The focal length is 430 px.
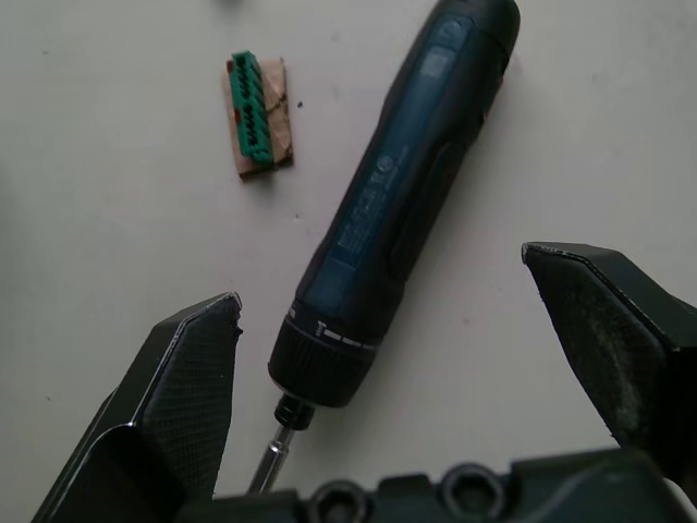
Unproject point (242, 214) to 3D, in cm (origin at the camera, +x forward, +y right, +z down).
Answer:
(18.5, -4.7, -2.0)

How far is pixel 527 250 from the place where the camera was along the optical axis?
0.10 meters

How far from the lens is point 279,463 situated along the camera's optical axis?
0.17m

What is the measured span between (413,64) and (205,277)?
12.1cm

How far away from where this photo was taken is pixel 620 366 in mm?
69

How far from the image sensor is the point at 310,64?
0.18 metres

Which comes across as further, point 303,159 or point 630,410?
point 303,159

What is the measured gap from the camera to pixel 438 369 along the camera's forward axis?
0.569 feet

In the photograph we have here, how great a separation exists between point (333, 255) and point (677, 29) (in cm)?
16.9

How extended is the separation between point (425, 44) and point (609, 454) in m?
0.14

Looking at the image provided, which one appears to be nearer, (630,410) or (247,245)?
(630,410)

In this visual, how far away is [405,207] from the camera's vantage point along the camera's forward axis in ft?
0.49

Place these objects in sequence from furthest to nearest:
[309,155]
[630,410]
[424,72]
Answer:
1. [309,155]
2. [424,72]
3. [630,410]

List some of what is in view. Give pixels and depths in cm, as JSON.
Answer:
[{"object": "electric screwdriver", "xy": [396, 207], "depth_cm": 14.8}]

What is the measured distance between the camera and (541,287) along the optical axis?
0.10m

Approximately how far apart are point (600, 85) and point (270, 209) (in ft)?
0.48

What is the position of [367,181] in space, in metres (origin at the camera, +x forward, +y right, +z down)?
(0.150, 0.006, -0.028)

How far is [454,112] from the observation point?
14.8 cm
